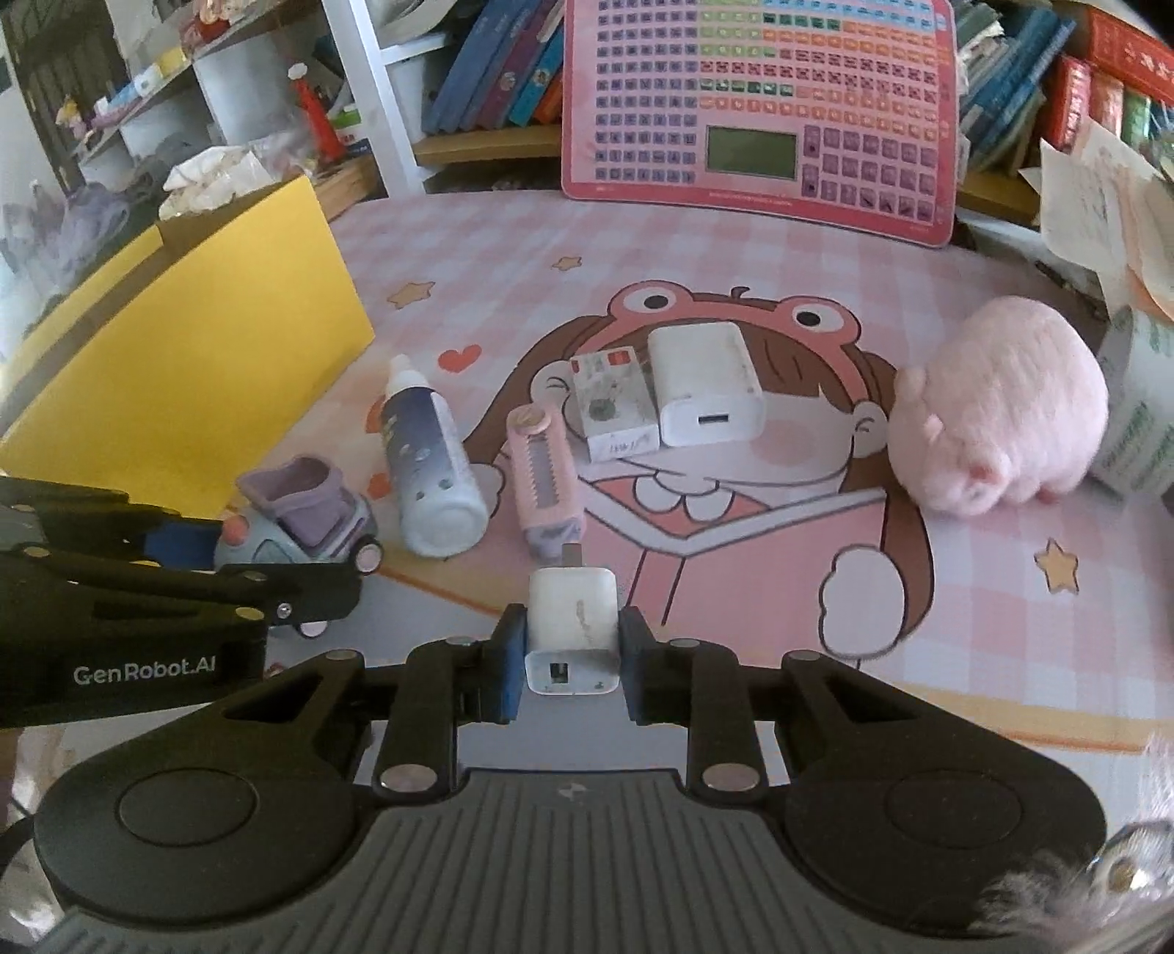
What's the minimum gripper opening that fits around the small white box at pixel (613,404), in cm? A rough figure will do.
Approximately 3cm.

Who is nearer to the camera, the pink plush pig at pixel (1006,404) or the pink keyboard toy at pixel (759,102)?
The closer one is the pink plush pig.

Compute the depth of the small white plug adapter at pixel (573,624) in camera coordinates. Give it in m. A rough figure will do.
I'd estimate 0.13m.

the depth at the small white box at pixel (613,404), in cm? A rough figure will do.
Roughly 23cm.

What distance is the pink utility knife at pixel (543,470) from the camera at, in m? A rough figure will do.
Estimated at 0.21m.

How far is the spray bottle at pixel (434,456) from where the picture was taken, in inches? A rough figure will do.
Maybe 8in.

